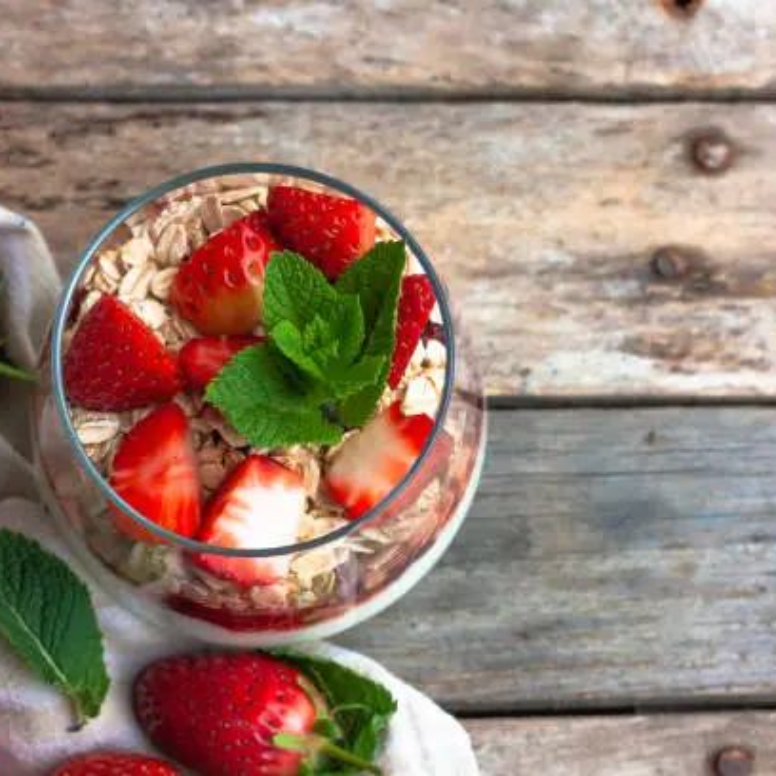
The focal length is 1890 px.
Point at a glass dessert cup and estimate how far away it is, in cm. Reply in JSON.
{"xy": [326, 537], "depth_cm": 36.5}
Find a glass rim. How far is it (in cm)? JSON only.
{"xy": [172, 189], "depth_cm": 39.1}
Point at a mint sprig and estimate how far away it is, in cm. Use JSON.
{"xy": [316, 350], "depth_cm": 36.8}
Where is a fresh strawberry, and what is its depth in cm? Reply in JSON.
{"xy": [158, 476], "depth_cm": 37.0}
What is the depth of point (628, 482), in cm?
47.5
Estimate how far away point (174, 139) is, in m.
0.474
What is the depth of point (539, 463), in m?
0.474
